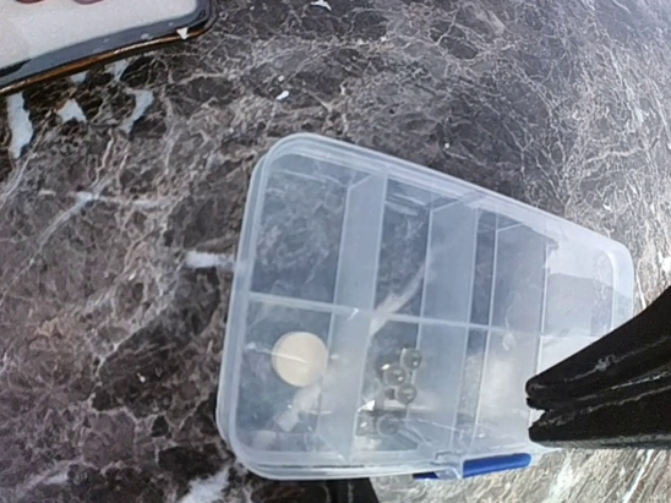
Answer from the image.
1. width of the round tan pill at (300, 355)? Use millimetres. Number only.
13
